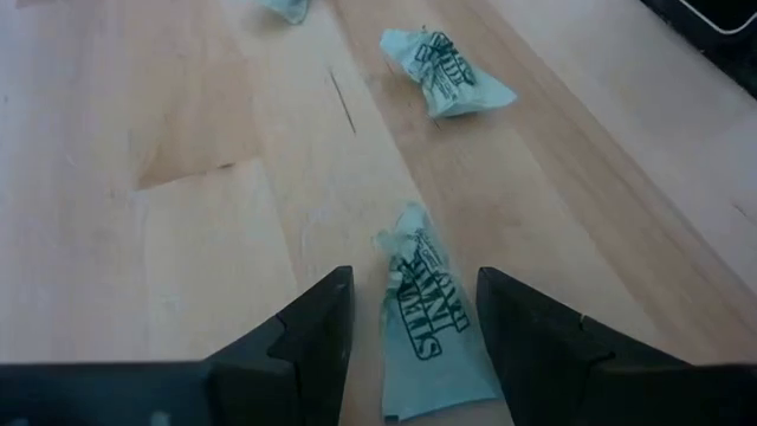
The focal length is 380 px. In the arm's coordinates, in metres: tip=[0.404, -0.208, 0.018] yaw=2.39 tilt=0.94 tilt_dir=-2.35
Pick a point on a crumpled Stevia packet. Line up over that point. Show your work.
Crumpled Stevia packet: at (428, 324)
Spot straight below the gripper: (417, 283)
Gap right in the image ≈ 0.002 m
Gap up in the image ≈ -0.013 m
Image right, in the arm's axes = (cos(yaw), sin(yaw)) = (cos(2.39), sin(2.39)) = (-0.731, 0.683)
Image up, in the arm's axes = (-sin(yaw), cos(yaw)) = (-0.683, -0.731)
Move = gap right × image right + gap up × image up = 0.002 × (-0.731, 0.683) + (-0.013) × (-0.683, -0.731) = (0.007, 0.011) m
New position = tip + move = (0.404, -0.208) + (0.007, 0.011) = (0.411, -0.197) m
Length of the move = √(0.007² + 0.011²) = 0.013 m
Lined up before the move (within 0.02 m)? 0.013 < 0.02, so yes
